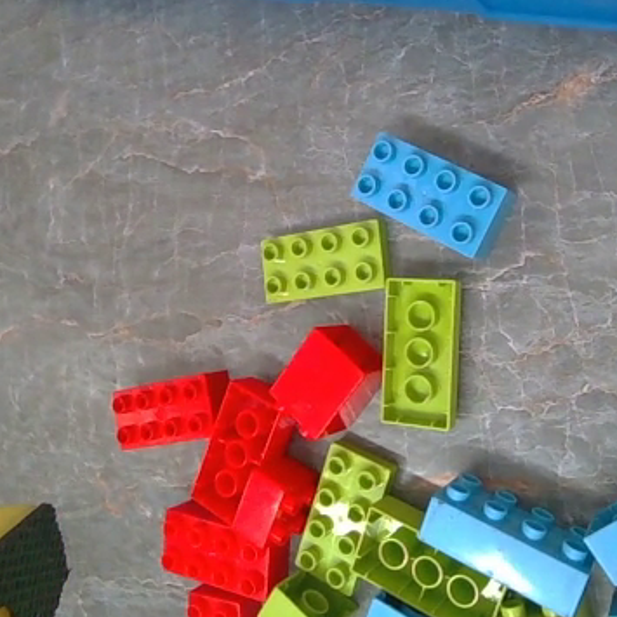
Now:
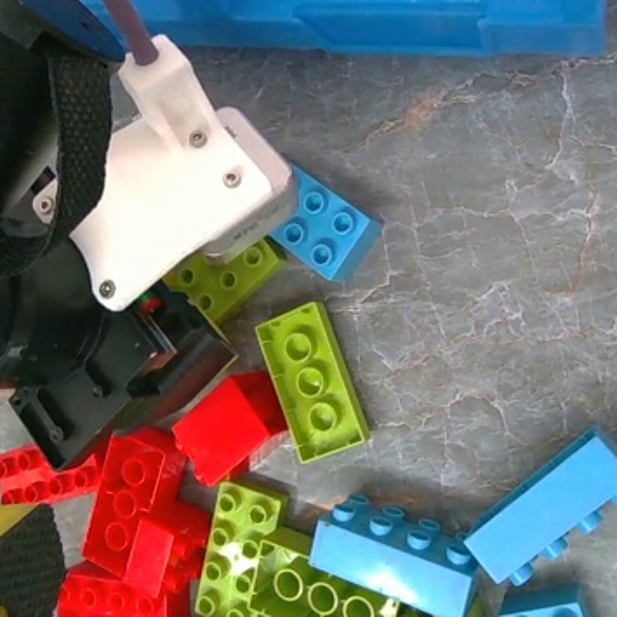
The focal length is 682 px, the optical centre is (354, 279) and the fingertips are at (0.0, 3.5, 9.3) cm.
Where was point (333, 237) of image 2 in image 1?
[471, 213]
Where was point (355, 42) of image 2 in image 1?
[515, 10]
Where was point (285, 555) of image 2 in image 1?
[389, 523]
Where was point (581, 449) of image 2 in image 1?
out of view
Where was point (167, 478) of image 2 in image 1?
[279, 435]
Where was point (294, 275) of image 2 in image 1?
[423, 245]
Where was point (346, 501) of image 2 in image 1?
[458, 479]
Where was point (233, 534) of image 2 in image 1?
[339, 496]
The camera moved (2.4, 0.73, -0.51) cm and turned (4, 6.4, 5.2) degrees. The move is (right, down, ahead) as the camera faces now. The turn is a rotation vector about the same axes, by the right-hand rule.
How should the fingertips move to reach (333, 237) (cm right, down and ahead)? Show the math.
In image 1: (471, 213)
Lens distortion: small
Corrected for the turn = (471, 213) rotated by (-4, -6.4, -5.2) degrees = (389, 255)
Shift in x = 389 - 333 = 56 px
Pixels from centre = 389 - 354 = 35 px
Depth = (focal length * move right - pixels from centre * move ahead) / shift = (682 * 2.4 - 35 * (-0.51)) / 56 = (1636.8 - (-17.85)) / 56 = 1654.65 / 56 = 29.5 cm
Right of the camera = (x - centre x) * depth / focal length = (333 - 354) * 29.5 / 682 = -0.9 cm
Down from the camera = (y - centre y) * depth / focal length = (237 - 279) * 29.5 / 682 = -1.8 cm
Offset = (right, down, depth) - fingertips = (-0.9, -1.8, 29.5) - (0.0, 3.5, 9.3) = (-0.9, -5.3, 20.2) cm
Between the fingers? no
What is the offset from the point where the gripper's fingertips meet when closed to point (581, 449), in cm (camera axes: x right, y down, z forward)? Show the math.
In image 1: out of view, so can't triangulate
Estimated depth ~ 23.8 cm
Right of the camera = (x - centre x) * depth / focal length = (581 - 354) * 23.8 / 682 = 7.9 cm
Down from the camera = (y - centre y) * depth / focal length = (449 - 279) * 23.8 / 682 = 5.9 cm
Offset = (right, down, depth) - fingertips = (7.9, 5.9, 23.8) - (0.0, 3.5, 9.3) = (7.9, 2.4, 14.5) cm
Between the fingers? no
